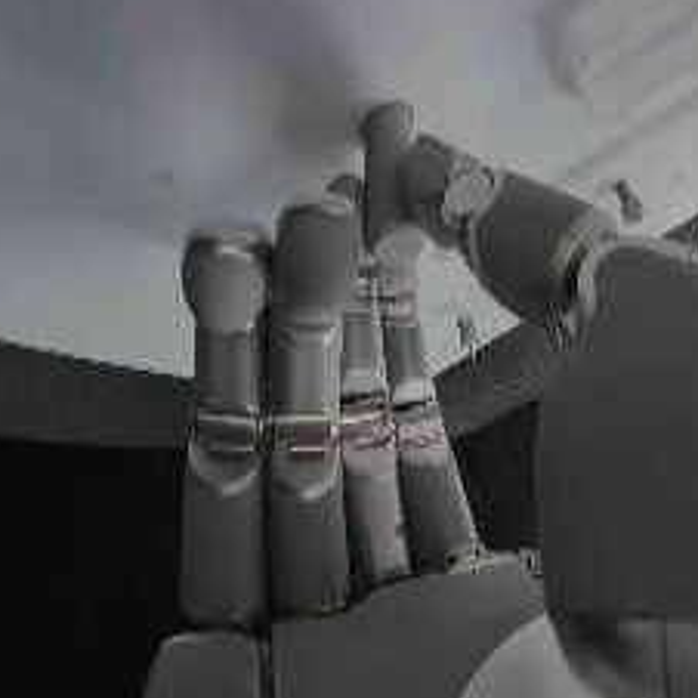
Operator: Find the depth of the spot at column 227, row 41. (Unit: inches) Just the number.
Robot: 4.0
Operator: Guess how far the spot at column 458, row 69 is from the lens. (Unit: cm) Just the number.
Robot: 12.2
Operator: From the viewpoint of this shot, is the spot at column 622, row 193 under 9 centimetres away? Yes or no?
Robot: No.
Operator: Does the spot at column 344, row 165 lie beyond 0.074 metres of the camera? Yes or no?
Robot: Yes.
